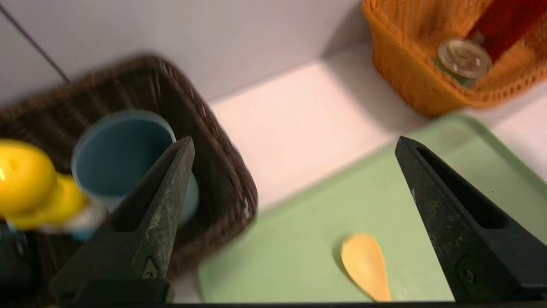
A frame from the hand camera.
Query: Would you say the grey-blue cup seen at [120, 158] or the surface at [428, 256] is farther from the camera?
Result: surface at [428, 256]
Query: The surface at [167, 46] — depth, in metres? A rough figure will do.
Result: 0.27
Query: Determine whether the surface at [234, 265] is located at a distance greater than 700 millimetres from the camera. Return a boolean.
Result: false
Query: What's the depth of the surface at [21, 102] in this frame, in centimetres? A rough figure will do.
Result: 23
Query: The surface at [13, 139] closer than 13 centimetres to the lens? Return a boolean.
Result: false
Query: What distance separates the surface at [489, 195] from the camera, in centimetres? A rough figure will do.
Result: 31
